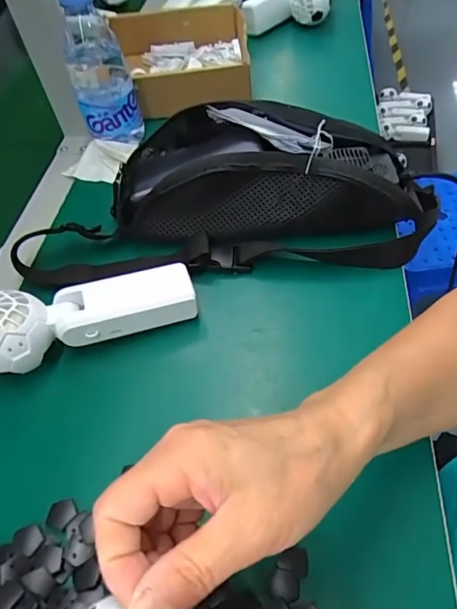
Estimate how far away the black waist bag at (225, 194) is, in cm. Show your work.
Edge pixels: (11, 247), (436, 223)
Physical size ≈ 39.5 cm
Apparent size = √((436 − 11)² + (247 − 223)²) = 426 px
Focal length ≈ 450 px
Depth = focal length × physical size ÷ apparent size = 450 × 39.5 ÷ 426 = 41.7 cm
